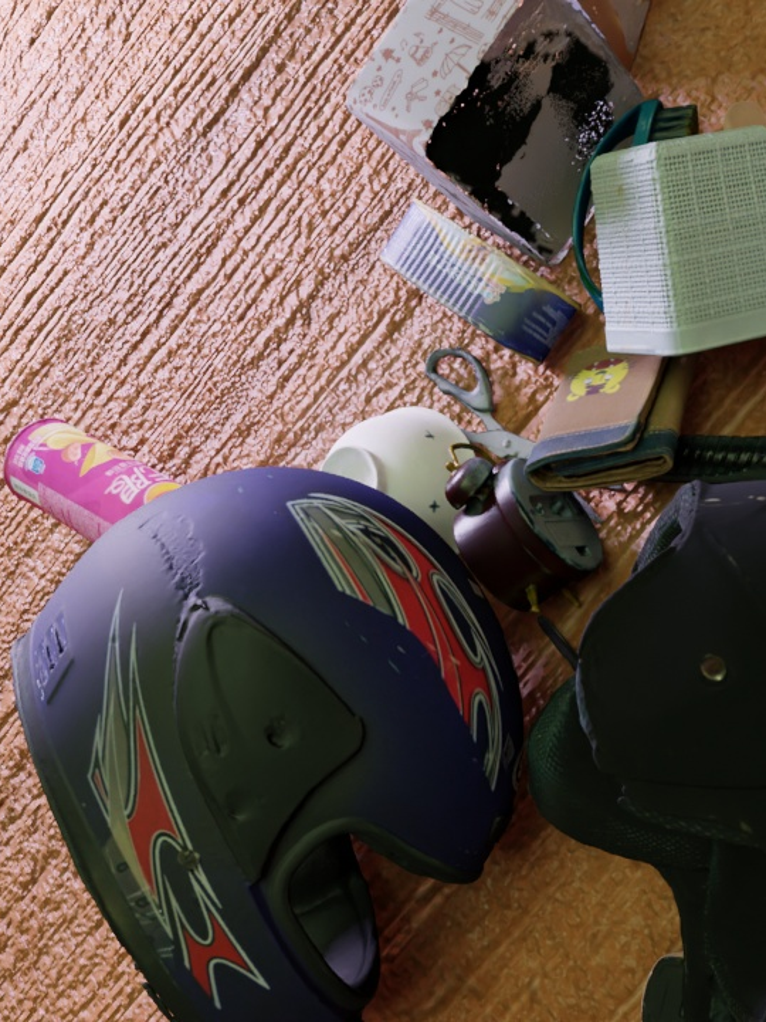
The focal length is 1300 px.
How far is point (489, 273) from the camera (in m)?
0.82
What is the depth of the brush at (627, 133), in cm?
80.9
